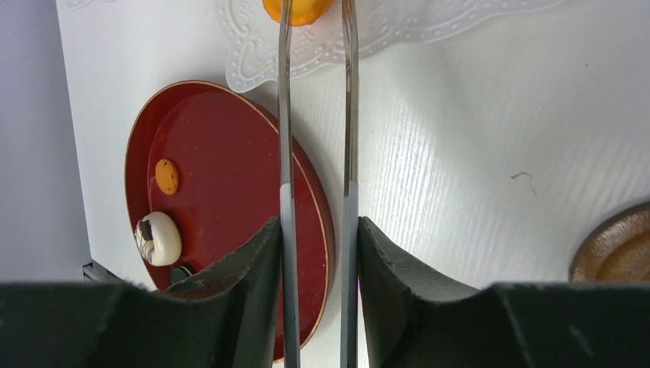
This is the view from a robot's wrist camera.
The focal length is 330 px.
How far are you from the brown coaster seen at (612, 256)? Measure from the fingertips.
A: 165 millimeters B: 34 millimeters C: 75 millimeters D: 363 millimeters
A

